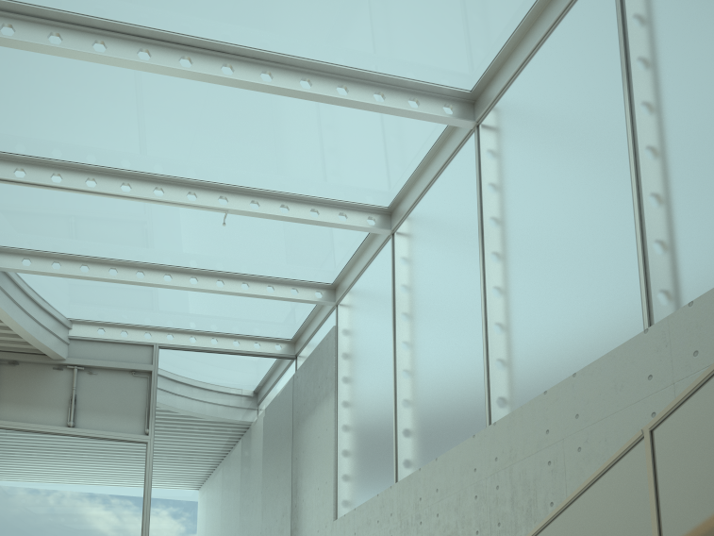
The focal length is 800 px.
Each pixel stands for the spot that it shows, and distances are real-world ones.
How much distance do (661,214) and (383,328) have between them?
3.99 metres

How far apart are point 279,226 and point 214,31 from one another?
8.76 ft

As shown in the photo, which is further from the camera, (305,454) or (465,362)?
(305,454)

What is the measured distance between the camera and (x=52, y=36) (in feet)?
20.7

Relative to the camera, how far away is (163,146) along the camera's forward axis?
24.6ft

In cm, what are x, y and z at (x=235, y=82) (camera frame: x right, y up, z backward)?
(-90, 129, -652)

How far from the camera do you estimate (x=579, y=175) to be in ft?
18.3

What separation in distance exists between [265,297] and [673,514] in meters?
8.10

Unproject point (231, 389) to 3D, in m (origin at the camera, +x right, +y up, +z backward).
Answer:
(-1.69, -1.57, -10.84)

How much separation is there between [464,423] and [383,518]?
164 cm

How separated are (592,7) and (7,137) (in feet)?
15.2

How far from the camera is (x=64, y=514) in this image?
30.3 ft

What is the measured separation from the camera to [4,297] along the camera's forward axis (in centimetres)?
892

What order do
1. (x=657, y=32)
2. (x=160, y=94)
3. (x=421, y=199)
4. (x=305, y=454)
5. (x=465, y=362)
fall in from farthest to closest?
(x=305, y=454) > (x=421, y=199) > (x=160, y=94) > (x=465, y=362) > (x=657, y=32)

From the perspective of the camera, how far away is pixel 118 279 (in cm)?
912

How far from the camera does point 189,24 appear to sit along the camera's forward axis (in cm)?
633

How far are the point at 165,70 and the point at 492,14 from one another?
2344mm

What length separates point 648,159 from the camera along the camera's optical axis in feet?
16.2

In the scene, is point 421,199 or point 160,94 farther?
point 421,199

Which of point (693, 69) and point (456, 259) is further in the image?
point (456, 259)

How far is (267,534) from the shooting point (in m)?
10.0

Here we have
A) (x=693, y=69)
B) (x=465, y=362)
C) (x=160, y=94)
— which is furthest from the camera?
(x=160, y=94)

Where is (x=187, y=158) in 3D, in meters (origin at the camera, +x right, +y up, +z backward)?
(-1.51, 0.93, -7.66)
